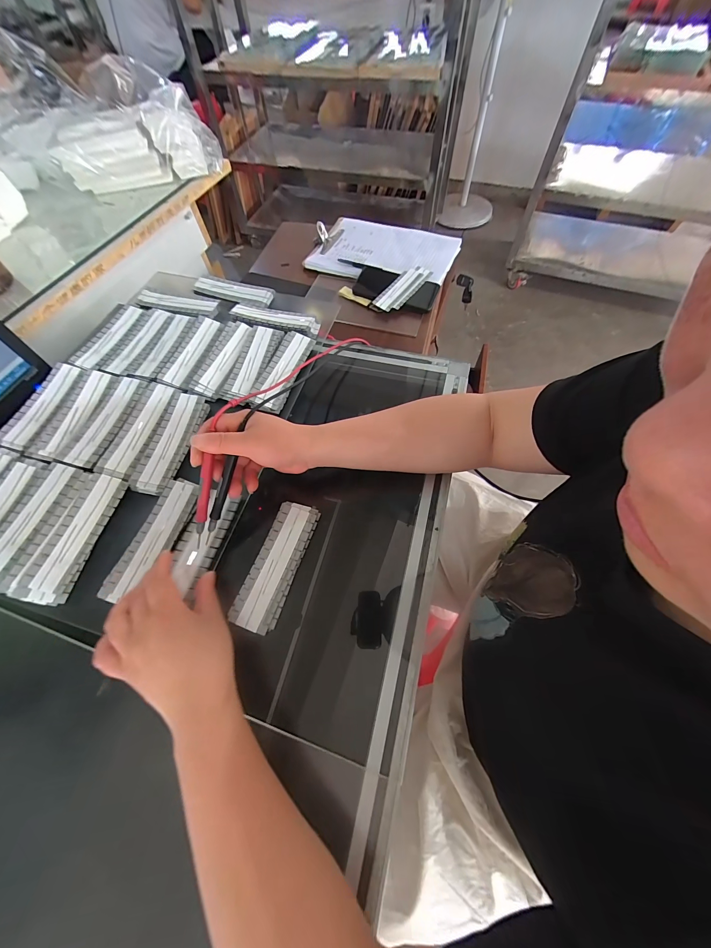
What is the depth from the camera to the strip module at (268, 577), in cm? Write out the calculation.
Edge pixels: (304, 505), (245, 630)
Actual size across the line of sight ≈ 14.3 cm
Apparent size = sqrt((304 - 245)^2 + (630 - 505)^2) = 138 px
Focal length ≈ 310 px
Depth = focal length * actual size / apparent size = 310 * 14.3 / 138 = 32.1 cm
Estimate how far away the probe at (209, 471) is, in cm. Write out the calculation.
Edge pixels: (215, 414), (198, 534)
Actual size across the line of sight ≈ 11.9 cm
Apparent size = sqrt((215 - 198)^2 + (534 - 414)^2) = 121 px
Depth = focal length * actual size / apparent size = 310 * 11.9 / 121 = 30.5 cm
